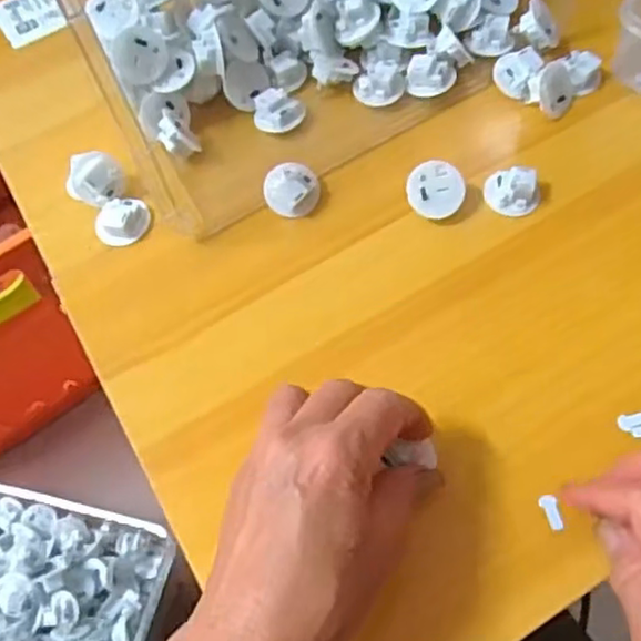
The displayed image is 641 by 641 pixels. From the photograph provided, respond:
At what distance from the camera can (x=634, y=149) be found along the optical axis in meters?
0.45

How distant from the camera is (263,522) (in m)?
0.28

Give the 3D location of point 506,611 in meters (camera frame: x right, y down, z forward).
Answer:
(0.083, 0.131, 0.335)

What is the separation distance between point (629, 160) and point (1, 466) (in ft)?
2.69

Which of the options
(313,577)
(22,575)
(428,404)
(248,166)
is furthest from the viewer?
(22,575)

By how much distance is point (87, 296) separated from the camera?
1.412ft

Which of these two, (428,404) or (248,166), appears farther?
(248,166)

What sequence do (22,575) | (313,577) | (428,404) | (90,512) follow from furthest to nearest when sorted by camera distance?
(90,512) > (22,575) > (428,404) > (313,577)

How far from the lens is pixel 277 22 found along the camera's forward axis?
490 millimetres

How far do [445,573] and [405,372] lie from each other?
0.10 metres

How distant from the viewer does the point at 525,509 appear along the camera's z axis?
355 millimetres

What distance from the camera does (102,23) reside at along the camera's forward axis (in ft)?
1.52

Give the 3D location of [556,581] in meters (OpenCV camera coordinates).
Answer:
(0.107, 0.118, 0.337)

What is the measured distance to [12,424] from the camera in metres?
0.92

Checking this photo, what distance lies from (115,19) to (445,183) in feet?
0.75

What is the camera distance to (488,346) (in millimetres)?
398

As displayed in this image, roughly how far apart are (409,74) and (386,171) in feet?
0.22

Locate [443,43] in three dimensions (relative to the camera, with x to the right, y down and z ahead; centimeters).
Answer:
(7.8, -17.6, 47.8)

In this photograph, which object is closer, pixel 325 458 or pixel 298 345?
pixel 325 458

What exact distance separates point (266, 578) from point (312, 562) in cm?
1.7

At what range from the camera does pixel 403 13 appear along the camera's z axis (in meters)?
0.48

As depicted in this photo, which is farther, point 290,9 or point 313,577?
point 290,9

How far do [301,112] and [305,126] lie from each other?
12 millimetres
